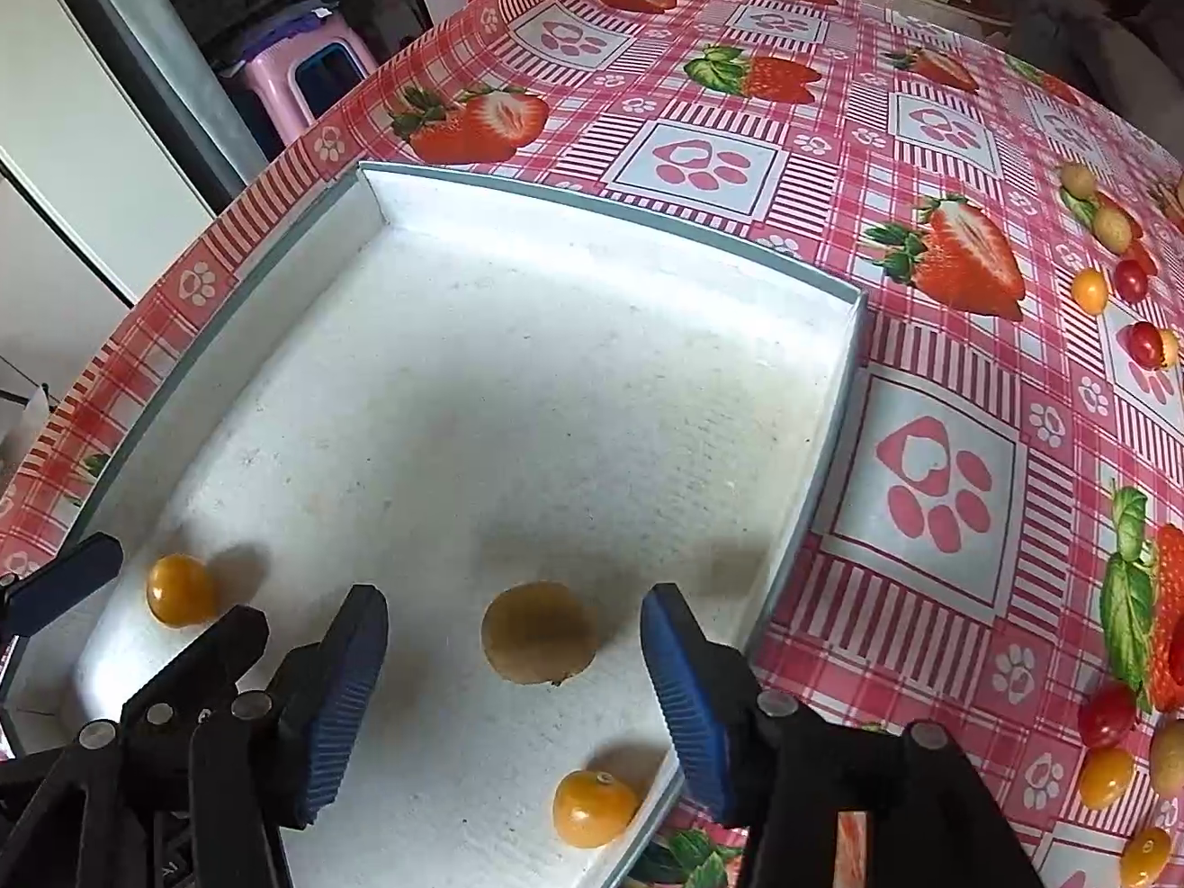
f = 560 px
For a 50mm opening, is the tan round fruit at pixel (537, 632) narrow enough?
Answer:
yes
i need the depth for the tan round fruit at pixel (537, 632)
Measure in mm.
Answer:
approx. 126mm
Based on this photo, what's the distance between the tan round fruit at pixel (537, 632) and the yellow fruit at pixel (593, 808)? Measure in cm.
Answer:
approx. 4.5cm
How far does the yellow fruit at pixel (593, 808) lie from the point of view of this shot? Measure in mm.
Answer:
approx. 108mm
